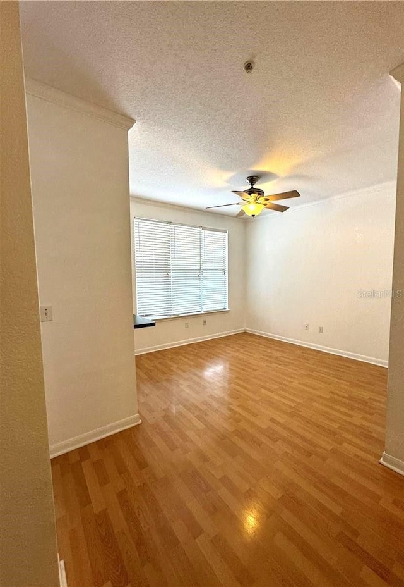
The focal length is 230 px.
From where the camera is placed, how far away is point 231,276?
5238 mm

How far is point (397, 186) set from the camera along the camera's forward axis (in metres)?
1.45

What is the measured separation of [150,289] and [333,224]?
10.8 ft

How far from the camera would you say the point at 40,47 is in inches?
50.9

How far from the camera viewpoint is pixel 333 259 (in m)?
3.89

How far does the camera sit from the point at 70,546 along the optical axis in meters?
1.13

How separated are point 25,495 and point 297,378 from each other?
294cm

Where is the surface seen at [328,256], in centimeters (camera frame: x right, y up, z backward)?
(216, 63, -395)

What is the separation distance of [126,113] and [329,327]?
4.05 metres

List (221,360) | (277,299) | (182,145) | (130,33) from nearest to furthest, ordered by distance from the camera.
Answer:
(130,33) → (182,145) → (221,360) → (277,299)

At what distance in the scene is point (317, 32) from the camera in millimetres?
1201

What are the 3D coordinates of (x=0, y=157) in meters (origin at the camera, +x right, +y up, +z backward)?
(-0.52, 0.35, -0.59)

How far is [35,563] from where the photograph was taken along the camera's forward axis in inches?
27.3

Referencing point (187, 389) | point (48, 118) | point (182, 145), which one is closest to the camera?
point (48, 118)

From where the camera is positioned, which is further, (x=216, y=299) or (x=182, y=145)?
(x=216, y=299)

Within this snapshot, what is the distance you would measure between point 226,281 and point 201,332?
1253 millimetres

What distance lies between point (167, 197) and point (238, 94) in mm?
2360

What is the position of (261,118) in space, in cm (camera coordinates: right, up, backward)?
(48, 142, -189)

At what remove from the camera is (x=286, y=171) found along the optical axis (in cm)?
288

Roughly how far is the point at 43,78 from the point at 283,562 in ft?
9.85

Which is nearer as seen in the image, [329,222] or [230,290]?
[329,222]

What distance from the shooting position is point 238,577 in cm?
101
